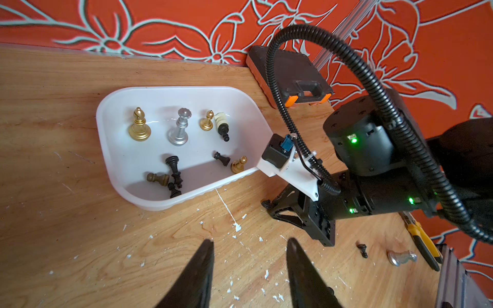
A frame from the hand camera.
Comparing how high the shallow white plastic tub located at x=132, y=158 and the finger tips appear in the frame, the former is higher.
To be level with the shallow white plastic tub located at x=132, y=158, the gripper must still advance 6.2 inches.
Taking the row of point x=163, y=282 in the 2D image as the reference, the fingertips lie above it.
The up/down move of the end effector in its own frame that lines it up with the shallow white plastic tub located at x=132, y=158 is 1.5 inches down.
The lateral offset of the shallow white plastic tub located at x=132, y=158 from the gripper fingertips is 6.7 inches to the left.
